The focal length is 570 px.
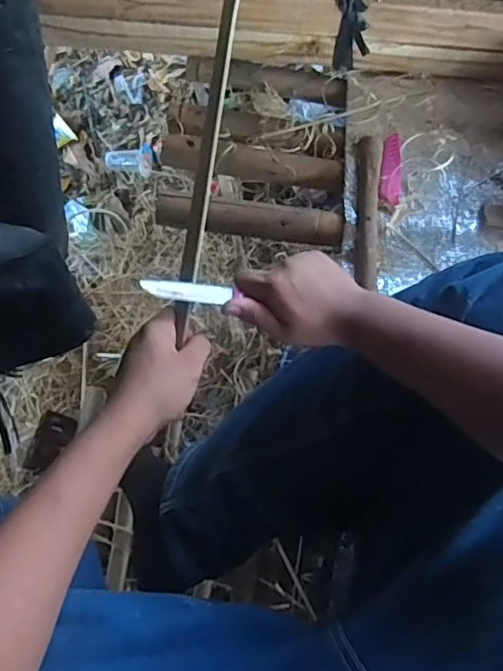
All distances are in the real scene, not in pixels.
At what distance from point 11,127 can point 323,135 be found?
0.391 meters

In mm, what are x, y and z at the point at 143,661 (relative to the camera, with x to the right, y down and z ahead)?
(-77, 228, 425)

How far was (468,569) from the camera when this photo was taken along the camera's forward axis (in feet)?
1.401

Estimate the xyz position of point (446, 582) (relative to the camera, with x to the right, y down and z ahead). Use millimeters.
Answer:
(138, 172, 428)

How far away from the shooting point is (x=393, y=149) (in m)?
0.697

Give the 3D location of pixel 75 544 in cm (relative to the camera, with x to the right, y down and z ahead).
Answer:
(-11.8, 13.6, 38.9)

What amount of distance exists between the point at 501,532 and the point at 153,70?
4.017 feet

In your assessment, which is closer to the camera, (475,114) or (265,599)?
(475,114)

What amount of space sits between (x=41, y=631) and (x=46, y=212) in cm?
36.6

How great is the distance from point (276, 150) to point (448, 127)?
0.222 meters

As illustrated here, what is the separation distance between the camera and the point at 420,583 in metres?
0.436

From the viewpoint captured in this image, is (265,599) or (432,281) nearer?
(432,281)

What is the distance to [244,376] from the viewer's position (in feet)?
3.369

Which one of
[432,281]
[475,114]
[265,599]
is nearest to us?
[432,281]

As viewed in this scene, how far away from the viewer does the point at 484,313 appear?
1.623 ft

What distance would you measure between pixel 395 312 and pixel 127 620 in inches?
12.45

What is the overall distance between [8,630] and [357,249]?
504 millimetres

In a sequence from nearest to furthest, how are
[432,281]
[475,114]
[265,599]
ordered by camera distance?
1. [432,281]
2. [475,114]
3. [265,599]

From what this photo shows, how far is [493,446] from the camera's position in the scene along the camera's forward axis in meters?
0.431

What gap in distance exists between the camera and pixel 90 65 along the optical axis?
50.19 inches

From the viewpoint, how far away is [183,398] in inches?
18.32

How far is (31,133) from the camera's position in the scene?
0.488m
